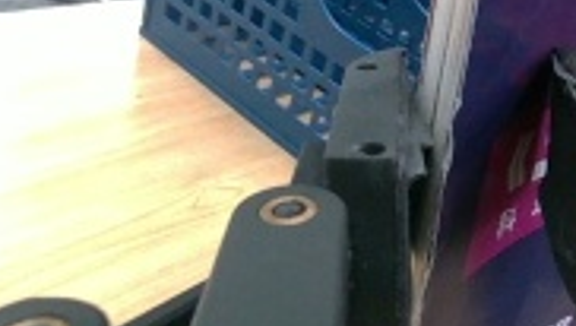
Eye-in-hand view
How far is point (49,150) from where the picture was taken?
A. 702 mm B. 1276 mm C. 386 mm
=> C
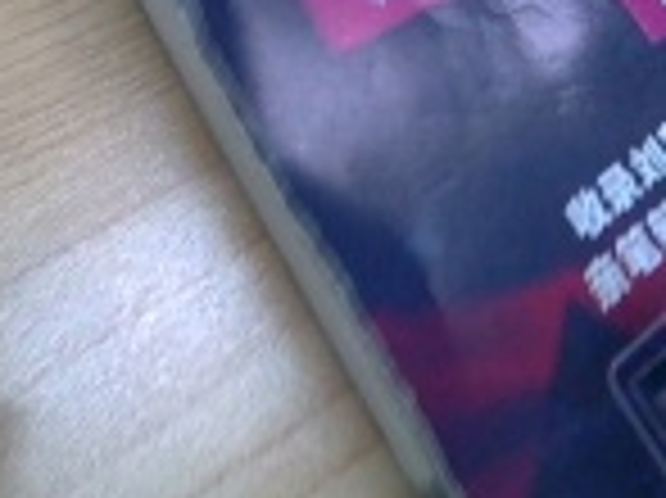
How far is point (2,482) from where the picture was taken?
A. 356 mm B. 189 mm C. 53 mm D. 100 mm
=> D
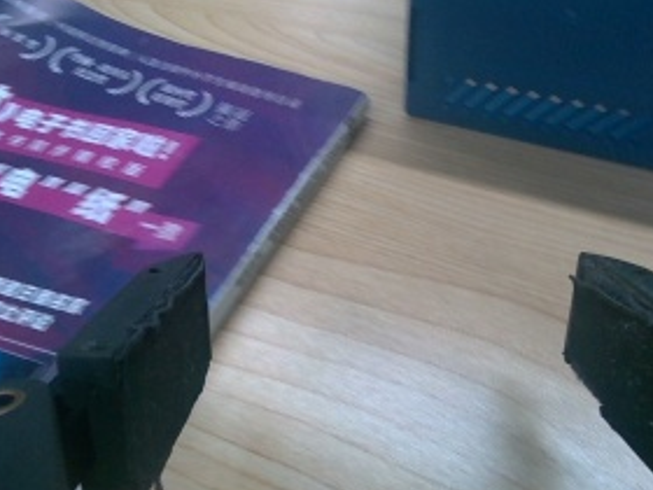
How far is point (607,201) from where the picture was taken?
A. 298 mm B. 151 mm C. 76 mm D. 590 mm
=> B
